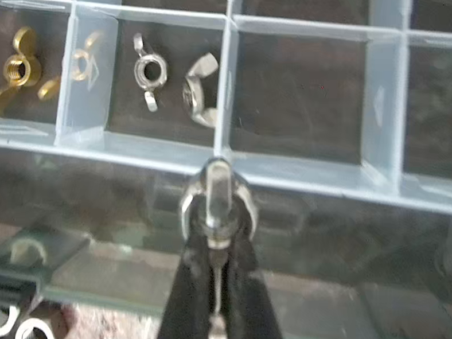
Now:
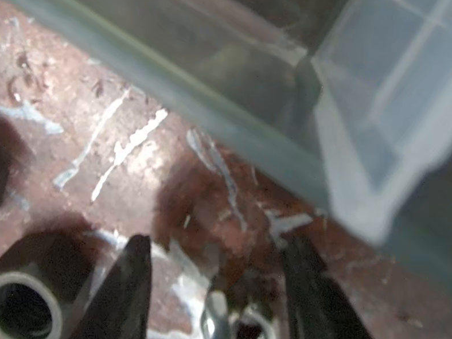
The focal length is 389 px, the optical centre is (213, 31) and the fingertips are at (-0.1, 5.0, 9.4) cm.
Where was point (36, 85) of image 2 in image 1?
[112, 329]
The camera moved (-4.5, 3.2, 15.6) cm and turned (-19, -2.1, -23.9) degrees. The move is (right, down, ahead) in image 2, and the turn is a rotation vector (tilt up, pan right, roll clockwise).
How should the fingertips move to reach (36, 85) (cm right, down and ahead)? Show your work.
Match in image 1: (112, 329)
Lens distortion: small, but non-square pixels can throw off triangulation
Depth by eye ≈ 10.3 cm
Right of the camera = (x - centre x) * depth / focal length = (36 - 213) * 10.3 / 389 = -4.7 cm
Down from the camera = (y - centre y) * depth / focal length = (85 - 31) * 10.3 / 389 = 1.4 cm
From the fingertips = (right, down, depth) - fingertips = (-4.7, 1.4, 10.3) - (-0.1, 5.0, 9.4) = (-4.6, -3.6, 0.9) cm
Would closing now pinch that exact spot? no
